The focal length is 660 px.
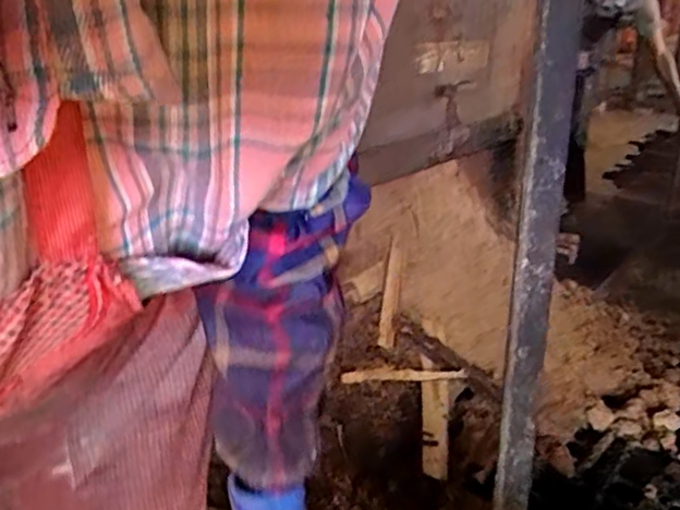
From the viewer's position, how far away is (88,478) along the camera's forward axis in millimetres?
543

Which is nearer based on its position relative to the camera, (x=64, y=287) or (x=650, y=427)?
(x=64, y=287)

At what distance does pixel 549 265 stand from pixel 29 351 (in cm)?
80.9

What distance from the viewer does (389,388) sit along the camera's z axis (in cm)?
158.3

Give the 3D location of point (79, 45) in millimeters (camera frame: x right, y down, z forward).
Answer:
(-63, -51, 161)

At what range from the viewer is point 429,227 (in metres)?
1.99

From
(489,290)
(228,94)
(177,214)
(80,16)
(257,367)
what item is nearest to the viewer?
(80,16)

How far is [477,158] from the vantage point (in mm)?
2358

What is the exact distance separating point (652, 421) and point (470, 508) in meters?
0.65

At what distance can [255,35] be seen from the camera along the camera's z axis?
0.791 ft

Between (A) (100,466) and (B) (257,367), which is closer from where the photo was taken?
(B) (257,367)

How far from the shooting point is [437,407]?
1.63m

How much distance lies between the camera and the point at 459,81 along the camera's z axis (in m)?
1.81

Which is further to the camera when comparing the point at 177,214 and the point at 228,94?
the point at 177,214

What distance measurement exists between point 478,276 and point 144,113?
70.30 inches

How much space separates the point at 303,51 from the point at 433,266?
1659 millimetres

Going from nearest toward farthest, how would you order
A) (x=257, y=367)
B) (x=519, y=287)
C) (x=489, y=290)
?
(x=257, y=367)
(x=519, y=287)
(x=489, y=290)

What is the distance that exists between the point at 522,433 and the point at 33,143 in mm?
1042

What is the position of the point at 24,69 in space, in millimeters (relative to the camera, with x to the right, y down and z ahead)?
(-76, -45, 161)

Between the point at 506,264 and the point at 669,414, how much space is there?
61.0 cm

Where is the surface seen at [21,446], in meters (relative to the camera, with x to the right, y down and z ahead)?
(-0.244, 0.146, 0.509)

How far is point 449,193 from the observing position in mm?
2279

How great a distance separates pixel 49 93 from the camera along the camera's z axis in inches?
6.39
